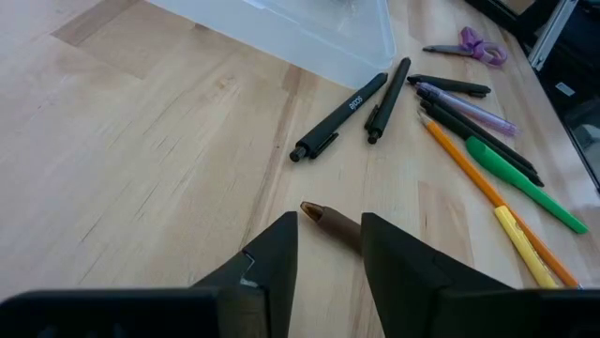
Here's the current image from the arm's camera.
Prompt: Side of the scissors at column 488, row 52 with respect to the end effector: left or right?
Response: right

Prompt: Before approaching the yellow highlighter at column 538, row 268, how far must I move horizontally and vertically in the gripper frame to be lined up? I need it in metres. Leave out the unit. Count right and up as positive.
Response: (0.153, -0.078)

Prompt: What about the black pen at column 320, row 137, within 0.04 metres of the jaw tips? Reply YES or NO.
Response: NO.

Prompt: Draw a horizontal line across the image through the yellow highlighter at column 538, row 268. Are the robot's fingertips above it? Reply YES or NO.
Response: YES.

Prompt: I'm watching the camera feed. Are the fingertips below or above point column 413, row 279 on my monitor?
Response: Above.

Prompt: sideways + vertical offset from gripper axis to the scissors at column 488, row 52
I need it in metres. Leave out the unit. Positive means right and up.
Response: (0.244, 0.070)

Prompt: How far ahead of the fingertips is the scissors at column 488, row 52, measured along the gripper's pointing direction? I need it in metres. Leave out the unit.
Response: 0.347

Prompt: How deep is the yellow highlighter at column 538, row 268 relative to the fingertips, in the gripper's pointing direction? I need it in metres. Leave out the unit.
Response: 0.076

